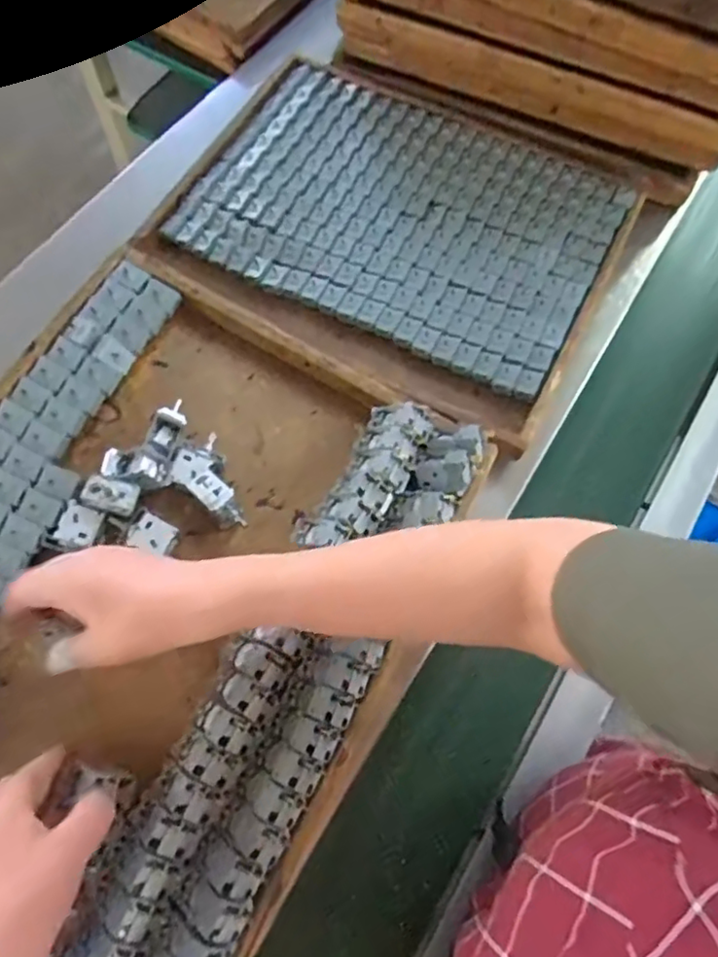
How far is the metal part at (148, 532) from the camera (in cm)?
50.1
